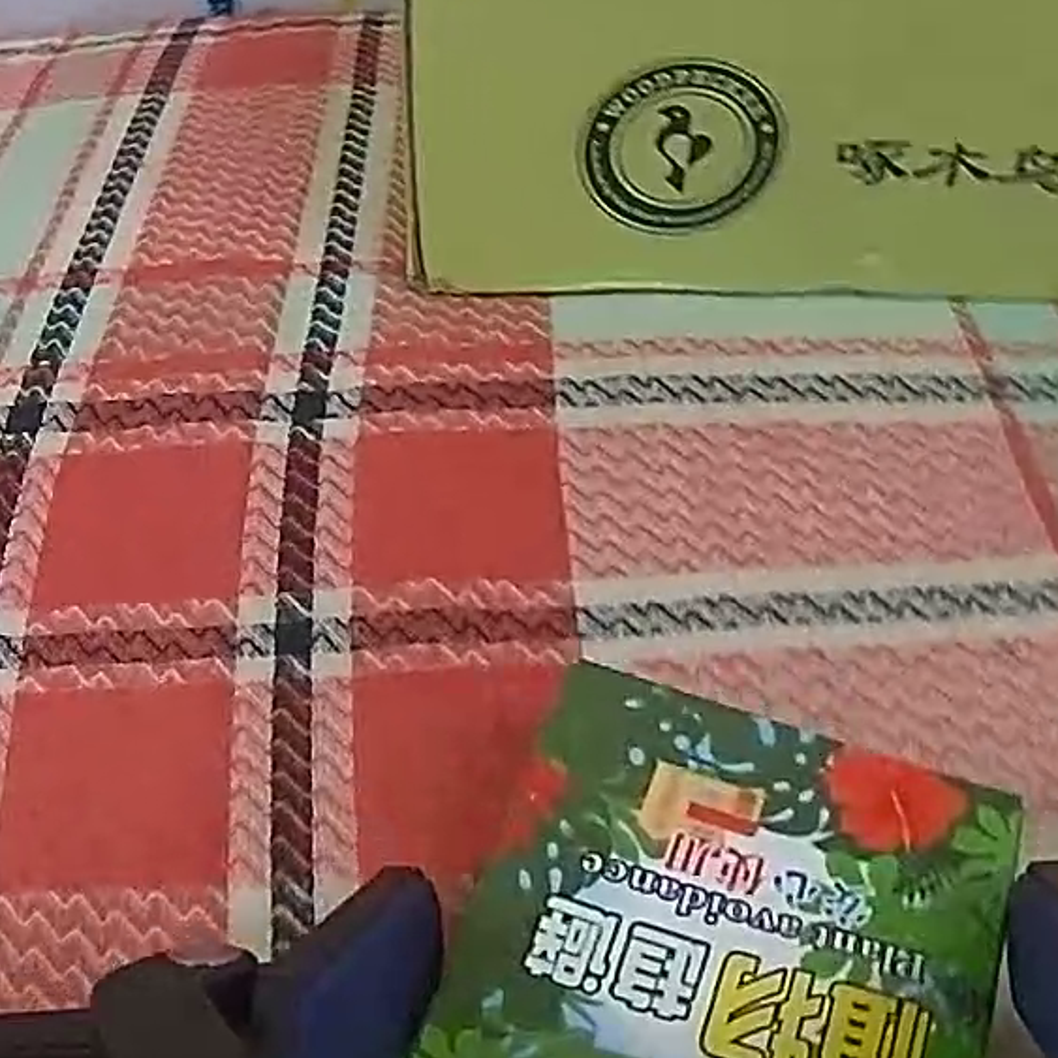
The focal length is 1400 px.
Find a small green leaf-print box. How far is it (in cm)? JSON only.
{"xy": [718, 989], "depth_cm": 13.5}
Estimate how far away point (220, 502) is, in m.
0.210
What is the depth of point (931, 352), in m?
0.256
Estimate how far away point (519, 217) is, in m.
0.240
